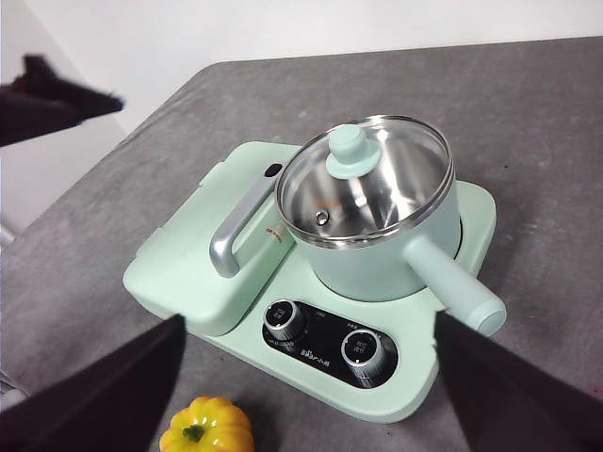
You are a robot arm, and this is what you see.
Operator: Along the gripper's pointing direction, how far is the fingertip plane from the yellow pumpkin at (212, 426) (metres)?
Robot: 0.17 m forward.
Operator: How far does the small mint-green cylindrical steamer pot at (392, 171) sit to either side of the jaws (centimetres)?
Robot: 7 cm to the right, approximately.
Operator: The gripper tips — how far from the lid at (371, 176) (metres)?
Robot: 0.24 m, roughly.
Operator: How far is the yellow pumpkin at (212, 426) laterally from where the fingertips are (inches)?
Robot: Probably 3 in to the left.
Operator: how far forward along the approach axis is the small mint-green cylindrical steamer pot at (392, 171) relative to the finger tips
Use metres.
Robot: Roughly 0.24 m ahead of the tips.
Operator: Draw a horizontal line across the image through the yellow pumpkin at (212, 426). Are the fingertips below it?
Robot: No.
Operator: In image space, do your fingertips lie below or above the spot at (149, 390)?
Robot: The fingertips appear above the spot at (149, 390) in the picture.
